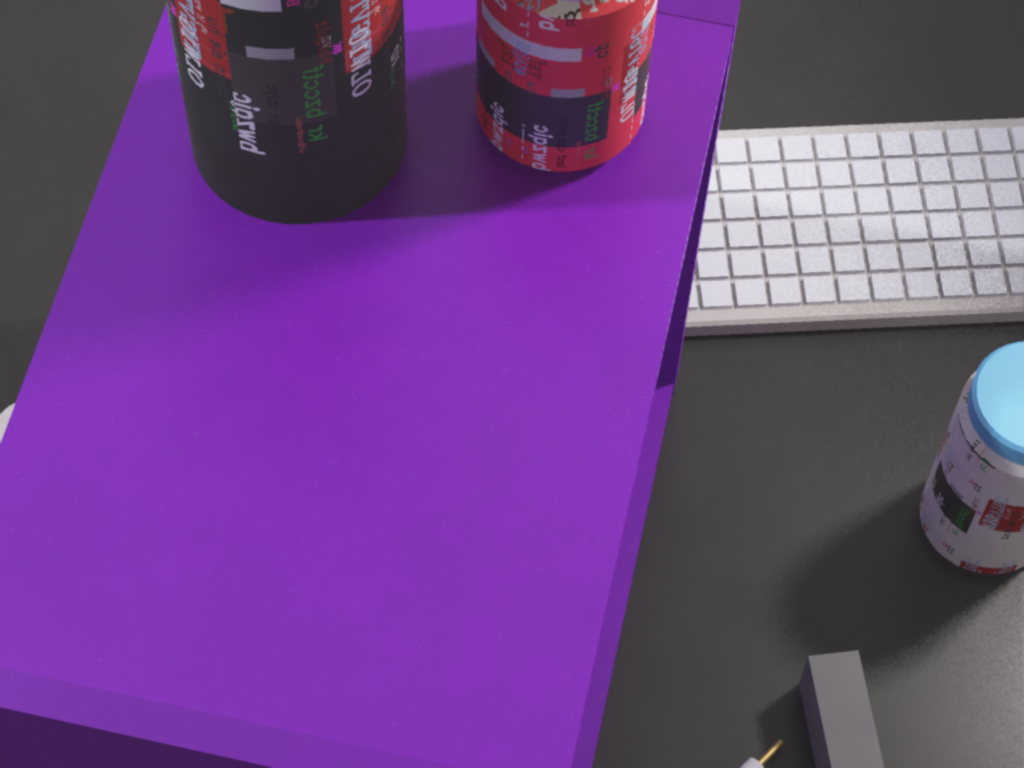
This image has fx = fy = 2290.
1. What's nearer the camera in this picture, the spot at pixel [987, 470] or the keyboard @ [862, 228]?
spot at pixel [987, 470]
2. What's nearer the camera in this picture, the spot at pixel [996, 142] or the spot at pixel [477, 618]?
spot at pixel [477, 618]
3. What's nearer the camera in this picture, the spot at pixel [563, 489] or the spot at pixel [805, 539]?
spot at pixel [563, 489]
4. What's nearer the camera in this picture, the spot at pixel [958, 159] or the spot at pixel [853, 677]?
spot at pixel [853, 677]
